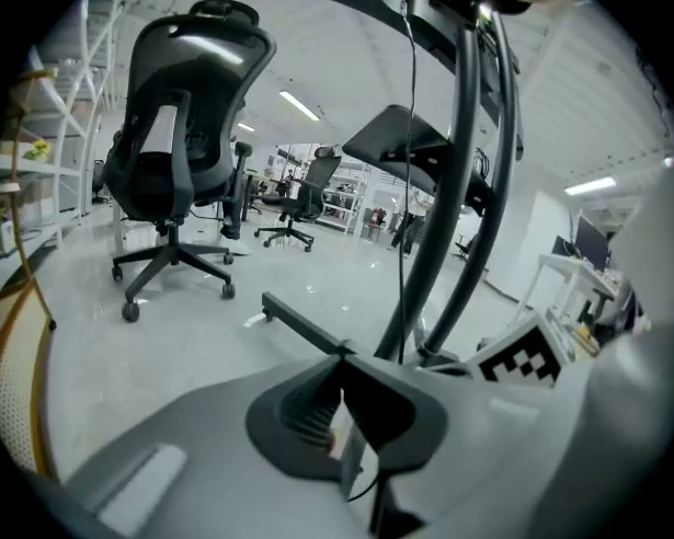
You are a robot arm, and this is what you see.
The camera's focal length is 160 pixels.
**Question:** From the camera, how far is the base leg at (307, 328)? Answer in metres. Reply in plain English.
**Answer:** From the viewpoint of this photo, the base leg at (307, 328) is 0.439 m away.

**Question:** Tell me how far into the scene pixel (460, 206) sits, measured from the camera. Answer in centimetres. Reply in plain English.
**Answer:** The camera is separated from pixel (460, 206) by 22.3 cm.

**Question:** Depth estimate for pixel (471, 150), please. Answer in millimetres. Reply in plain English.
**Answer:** The range from the camera to pixel (471, 150) is 189 mm.

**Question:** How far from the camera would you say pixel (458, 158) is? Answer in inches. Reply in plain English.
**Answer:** In camera coordinates, pixel (458, 158) has a depth of 7.9 in.

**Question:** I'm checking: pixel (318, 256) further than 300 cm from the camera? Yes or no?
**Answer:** no

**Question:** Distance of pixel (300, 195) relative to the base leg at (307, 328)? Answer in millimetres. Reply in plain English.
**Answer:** Straight-line distance, the base leg at (307, 328) to pixel (300, 195): 1325 mm.

